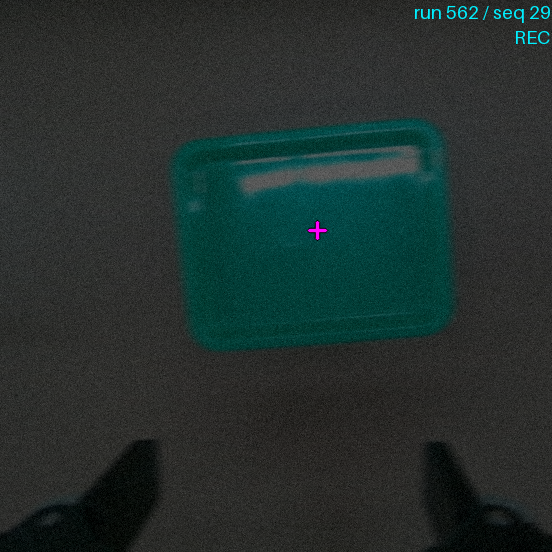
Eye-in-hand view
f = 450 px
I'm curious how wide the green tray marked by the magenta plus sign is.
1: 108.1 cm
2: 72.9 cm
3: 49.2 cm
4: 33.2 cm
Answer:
4
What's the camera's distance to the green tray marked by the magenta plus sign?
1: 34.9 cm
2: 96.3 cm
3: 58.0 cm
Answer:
3
